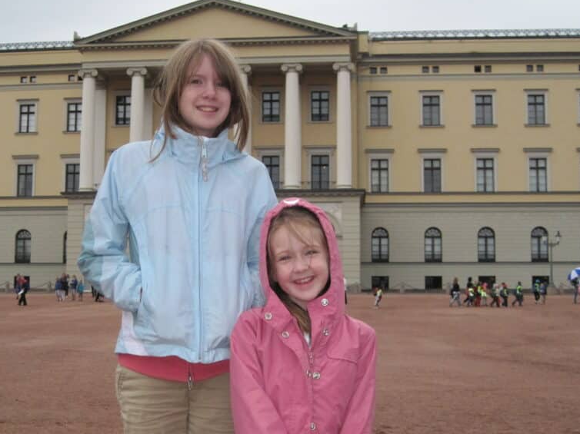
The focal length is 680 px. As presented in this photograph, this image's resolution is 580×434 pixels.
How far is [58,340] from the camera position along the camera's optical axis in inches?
606

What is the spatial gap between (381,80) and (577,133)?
13.6 m

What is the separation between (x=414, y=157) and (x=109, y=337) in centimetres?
3399

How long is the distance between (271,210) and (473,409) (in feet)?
19.7

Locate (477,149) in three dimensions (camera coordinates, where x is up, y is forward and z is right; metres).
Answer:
(4.58, 47.09, 12.69)

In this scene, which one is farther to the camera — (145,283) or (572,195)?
(572,195)

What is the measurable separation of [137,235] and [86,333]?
15.1 meters

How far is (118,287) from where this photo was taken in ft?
9.35

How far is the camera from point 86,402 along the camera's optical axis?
8.24 metres

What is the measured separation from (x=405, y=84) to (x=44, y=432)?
43434 mm

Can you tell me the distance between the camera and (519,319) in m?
22.8

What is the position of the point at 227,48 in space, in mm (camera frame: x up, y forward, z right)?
(796, 3211, -296)

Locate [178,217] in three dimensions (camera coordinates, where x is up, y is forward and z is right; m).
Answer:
(0.00, 2.98, -0.49)

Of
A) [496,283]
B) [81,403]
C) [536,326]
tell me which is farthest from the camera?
[496,283]

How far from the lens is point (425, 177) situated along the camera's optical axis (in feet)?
153

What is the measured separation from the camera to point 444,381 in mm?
10239

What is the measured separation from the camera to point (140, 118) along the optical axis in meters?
43.6

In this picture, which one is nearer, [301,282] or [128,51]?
[301,282]

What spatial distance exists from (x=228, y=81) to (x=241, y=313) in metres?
1.07

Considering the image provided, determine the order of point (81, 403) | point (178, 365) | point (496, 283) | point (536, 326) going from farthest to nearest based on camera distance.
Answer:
point (496, 283), point (536, 326), point (81, 403), point (178, 365)

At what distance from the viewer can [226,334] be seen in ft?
9.48

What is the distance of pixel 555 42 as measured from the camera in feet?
156

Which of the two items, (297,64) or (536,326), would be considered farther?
(297,64)
